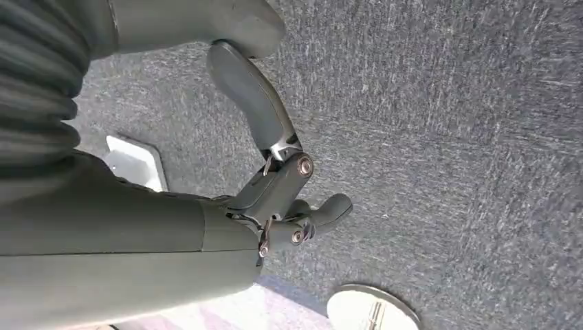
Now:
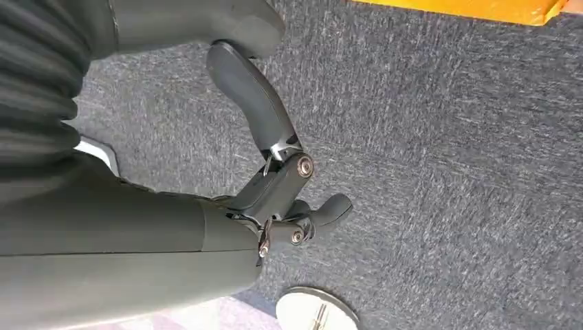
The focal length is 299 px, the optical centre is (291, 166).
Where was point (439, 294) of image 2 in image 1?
[519, 293]
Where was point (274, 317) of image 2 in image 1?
[325, 316]
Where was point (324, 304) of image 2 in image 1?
[379, 303]
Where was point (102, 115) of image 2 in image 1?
[145, 116]
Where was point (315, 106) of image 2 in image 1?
[365, 85]
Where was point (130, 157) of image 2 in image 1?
[173, 156]
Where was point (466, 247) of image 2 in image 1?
[554, 237]
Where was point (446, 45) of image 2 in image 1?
out of view
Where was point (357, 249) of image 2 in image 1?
[416, 243]
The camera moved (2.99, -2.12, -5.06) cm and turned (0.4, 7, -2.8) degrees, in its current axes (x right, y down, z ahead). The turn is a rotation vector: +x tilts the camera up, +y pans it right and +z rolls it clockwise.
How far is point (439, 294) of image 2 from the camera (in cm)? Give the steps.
In image 1: (519, 293)
Lens distortion: small
Without the rotation = (519, 293) rotated by (-0.4, -7, 2.8) degrees = (461, 295)
Disparity in x = 461 - 439 = 22 px
Pixels from centre = 461 - 291 = 170 px
Depth = (focal length · move right - pixels from centre · move ahead) / disparity = (299 · 2.99 - 170 · (-5.06)) / 22 = (894.01 - (-860.2)) / 22 = 1754.21 / 22 = 79.7 cm
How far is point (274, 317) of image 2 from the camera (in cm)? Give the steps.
In image 1: (325, 316)
Lens distortion: small
Without the rotation = (325, 316) rotated by (-0.4, -7, 2.8) degrees = (281, 318)
Disparity in x = 281 - 274 = 7 px, too small to triangulate
Depth by eye ≈ 115.8 cm
